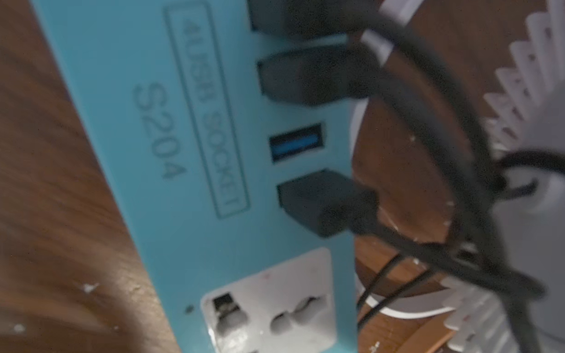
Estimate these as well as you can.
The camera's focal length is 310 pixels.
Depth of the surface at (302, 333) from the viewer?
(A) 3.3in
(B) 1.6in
A
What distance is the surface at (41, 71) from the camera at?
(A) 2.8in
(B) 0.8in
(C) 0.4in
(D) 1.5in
A
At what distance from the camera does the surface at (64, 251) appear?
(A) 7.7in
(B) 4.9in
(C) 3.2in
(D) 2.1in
C
